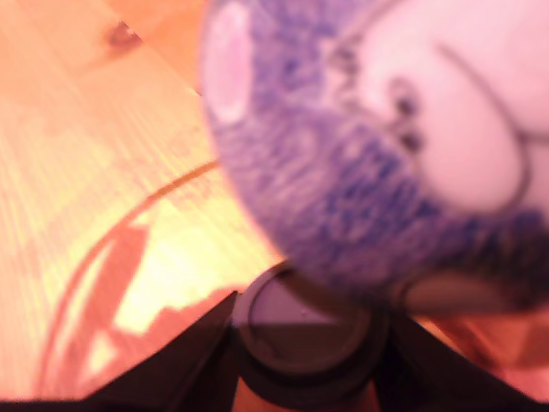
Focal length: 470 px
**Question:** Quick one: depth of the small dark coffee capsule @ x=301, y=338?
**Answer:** Roughly 4.0 inches

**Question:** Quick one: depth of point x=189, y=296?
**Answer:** Roughly 6.6 inches

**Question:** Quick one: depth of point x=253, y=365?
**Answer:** Roughly 3.9 inches

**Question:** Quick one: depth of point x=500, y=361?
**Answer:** Roughly 5.4 inches

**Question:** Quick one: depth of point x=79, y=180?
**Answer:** Roughly 8.5 inches

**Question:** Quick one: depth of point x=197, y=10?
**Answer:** Roughly 11.7 inches

